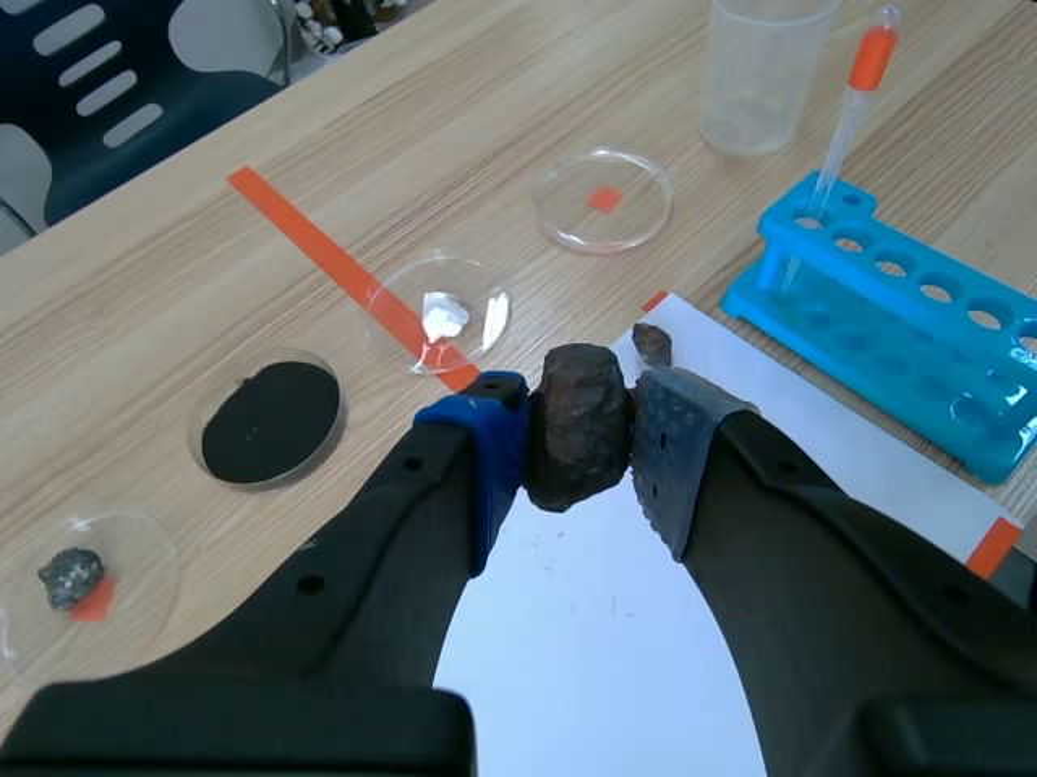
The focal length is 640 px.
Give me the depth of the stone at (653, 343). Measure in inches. approx. 13.4 in
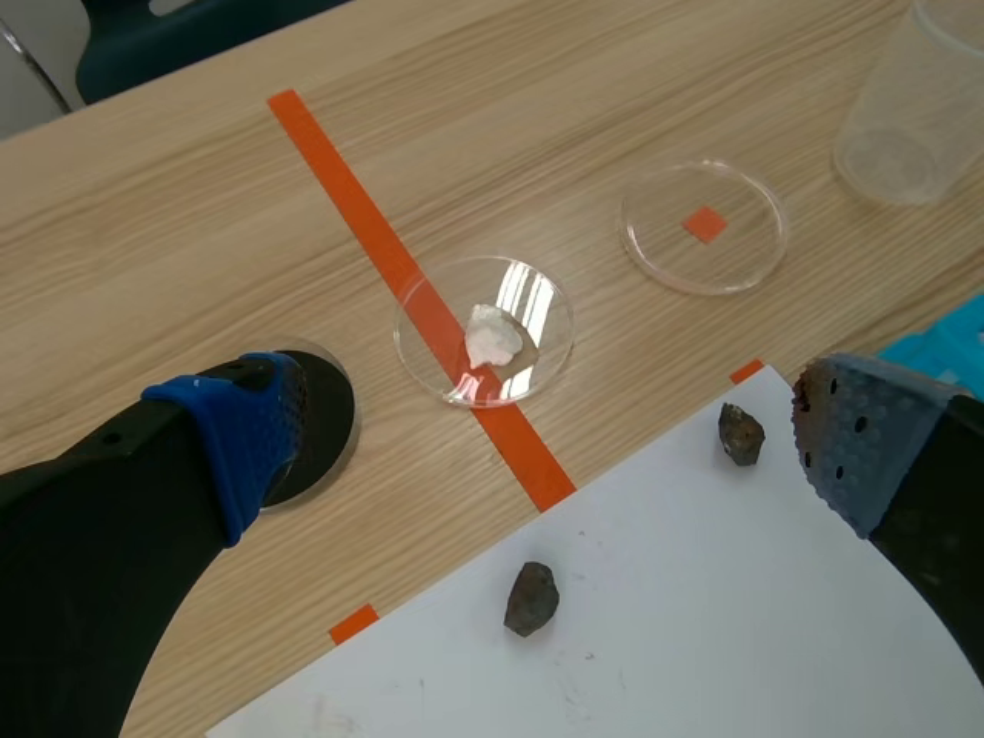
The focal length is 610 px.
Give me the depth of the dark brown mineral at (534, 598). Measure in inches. approx. 9.1 in
